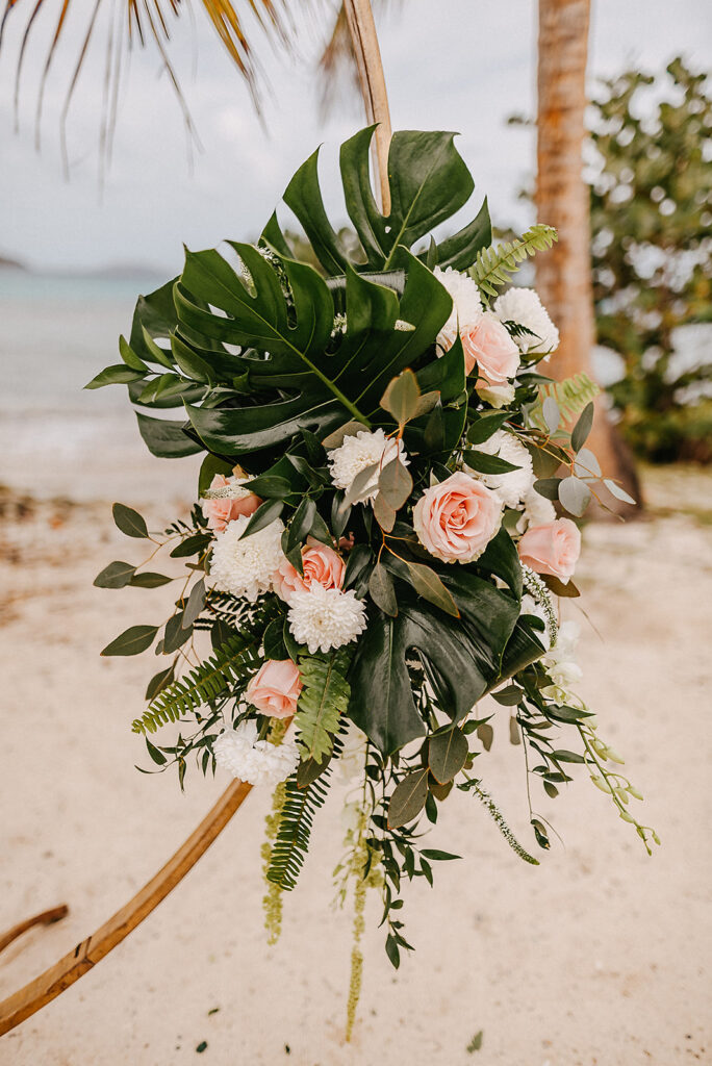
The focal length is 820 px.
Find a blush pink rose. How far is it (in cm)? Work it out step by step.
Pixel: (457, 518)
Opposite edges: (428, 550), (485, 487)
Span in pixels = √((485 - 428)² + (550 - 487)²) = 85 px
Actual span ≈ 7.5 cm
Depth = focal length × actual span / span in pixels = 820 × 7.5 / 85 = 72.4 cm
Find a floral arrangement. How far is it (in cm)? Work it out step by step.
Pixel: (363, 525)
Opposite edges: (351, 1023), (357, 134)
Span in pixels = √((357 - 351)² + (1023 - 134)²) = 889 px
Actual span ≈ 85.8 cm
Depth = focal length × actual span / span in pixels = 820 × 85.8 / 889 = 79.1 cm
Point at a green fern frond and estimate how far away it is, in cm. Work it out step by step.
Pixel: (298, 827)
Opposite edges: (276, 884), (335, 737)
Span in pixels = √((335 - 276)² + (884 - 737)²) = 158 px
Actual span ≈ 16.5 cm
Depth = focal length × actual span / span in pixels = 820 × 16.5 / 158 = 85.6 cm
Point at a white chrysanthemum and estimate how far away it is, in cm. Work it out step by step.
Pixel: (247, 559)
Opposite edges: (226, 591), (276, 518)
Span in pixels = √((276 - 226)² + (591 - 518)²) = 88 px
Actual span ≈ 8.5 cm
Depth = focal length × actual span / span in pixels = 820 × 8.5 / 88 = 79.2 cm
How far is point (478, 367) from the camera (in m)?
0.80
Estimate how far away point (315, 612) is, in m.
0.74
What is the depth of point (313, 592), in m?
0.74
